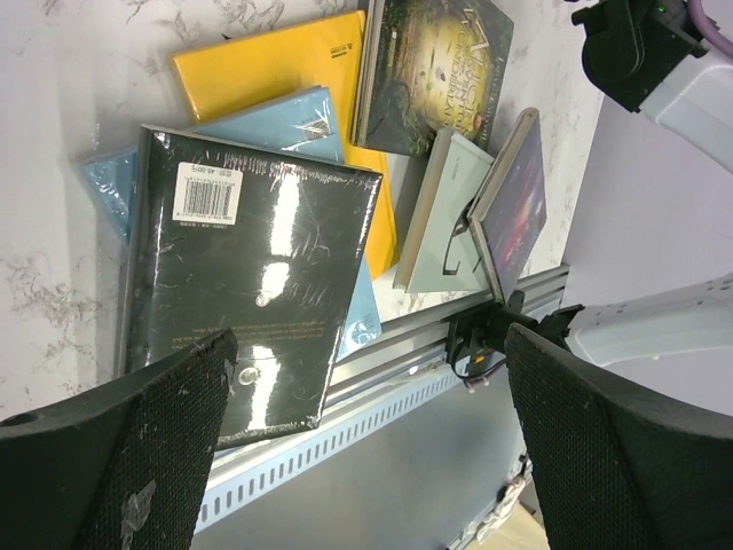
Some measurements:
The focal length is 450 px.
When the black book at <250, 235> is moved to the blue book at <296, 123>, is the motion up or down in the image?
Options: up | down
-> up
Which direction in the image, down or up, should the black book at <250, 235> be moved toward the yellow book at <235, 75>?
Options: up | down
-> up
Quick one: is the gripper right or left of the black book at <250, 235> in the frame?
Options: right | left
-> right
